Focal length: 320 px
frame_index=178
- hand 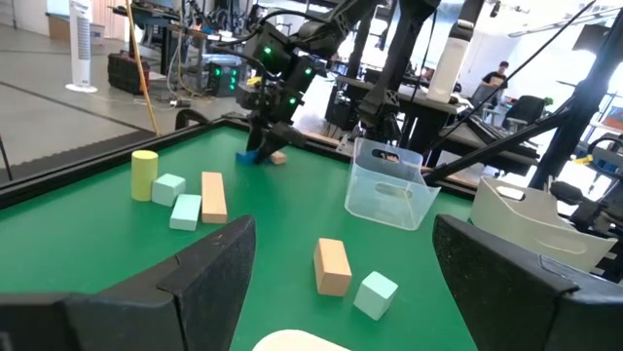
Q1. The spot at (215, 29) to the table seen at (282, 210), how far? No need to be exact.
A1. 4.5 m

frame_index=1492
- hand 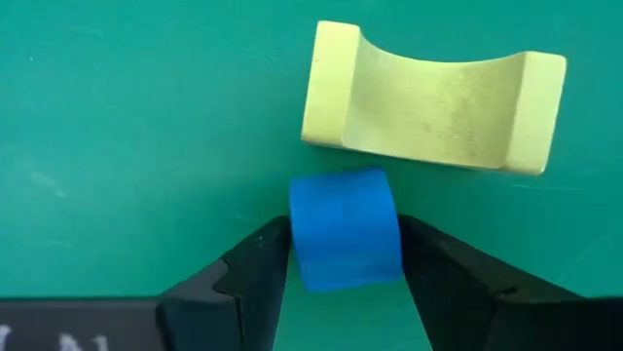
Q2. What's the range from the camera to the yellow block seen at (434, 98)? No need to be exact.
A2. 0.1 m

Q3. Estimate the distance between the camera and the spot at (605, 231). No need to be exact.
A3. 0.1 m

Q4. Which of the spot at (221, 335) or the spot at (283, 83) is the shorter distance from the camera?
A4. the spot at (221, 335)

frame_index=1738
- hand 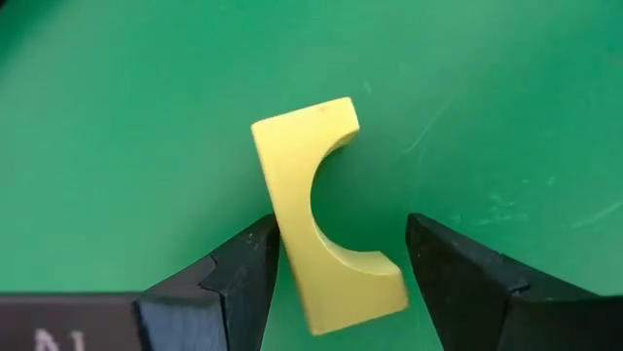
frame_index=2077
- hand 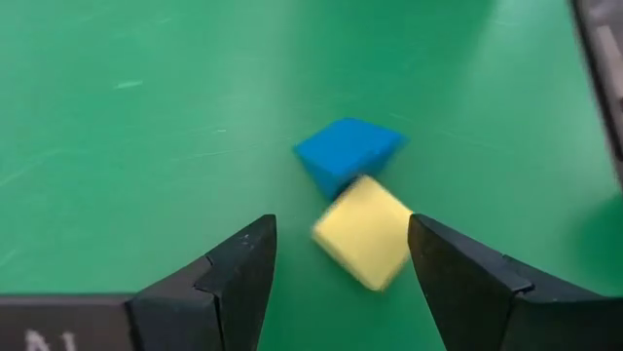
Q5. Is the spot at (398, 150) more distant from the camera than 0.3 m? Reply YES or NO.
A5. NO

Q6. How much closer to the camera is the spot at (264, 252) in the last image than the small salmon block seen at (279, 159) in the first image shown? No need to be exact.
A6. 0.5 m

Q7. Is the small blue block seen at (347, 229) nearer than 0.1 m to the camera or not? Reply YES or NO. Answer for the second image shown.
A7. YES

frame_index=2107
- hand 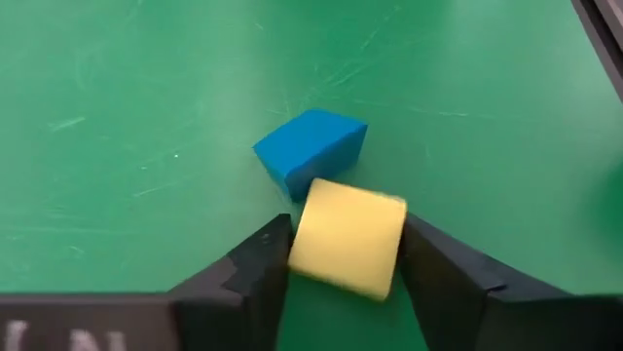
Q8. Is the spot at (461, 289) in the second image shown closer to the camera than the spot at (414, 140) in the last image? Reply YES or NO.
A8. YES

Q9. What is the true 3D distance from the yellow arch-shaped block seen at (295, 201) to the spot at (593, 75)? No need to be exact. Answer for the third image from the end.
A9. 0.1 m

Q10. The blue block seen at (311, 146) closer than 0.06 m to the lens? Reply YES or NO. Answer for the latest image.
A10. NO

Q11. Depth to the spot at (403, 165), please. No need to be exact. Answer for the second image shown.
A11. 0.1 m

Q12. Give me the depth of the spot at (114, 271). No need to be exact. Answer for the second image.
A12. 0.1 m

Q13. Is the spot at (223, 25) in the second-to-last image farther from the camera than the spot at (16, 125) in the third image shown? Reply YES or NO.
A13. YES

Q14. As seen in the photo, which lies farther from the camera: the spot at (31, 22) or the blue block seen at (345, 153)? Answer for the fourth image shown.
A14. the spot at (31, 22)

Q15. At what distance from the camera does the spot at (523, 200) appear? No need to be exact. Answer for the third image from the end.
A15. 0.1 m

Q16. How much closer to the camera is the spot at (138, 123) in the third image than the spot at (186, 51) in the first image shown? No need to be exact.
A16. 4.1 m

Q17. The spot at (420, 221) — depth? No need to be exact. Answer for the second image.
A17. 0.1 m

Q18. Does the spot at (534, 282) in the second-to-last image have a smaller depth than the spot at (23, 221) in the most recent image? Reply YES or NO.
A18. YES

